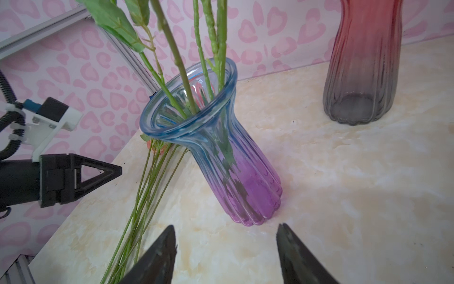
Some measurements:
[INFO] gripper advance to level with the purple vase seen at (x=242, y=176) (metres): 0.088
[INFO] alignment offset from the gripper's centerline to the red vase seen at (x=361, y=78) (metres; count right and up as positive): +0.210, +0.061
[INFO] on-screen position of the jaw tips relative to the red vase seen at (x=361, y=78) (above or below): below
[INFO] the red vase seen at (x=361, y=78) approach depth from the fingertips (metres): 0.193
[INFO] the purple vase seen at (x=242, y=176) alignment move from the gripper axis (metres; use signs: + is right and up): +0.021, -0.030
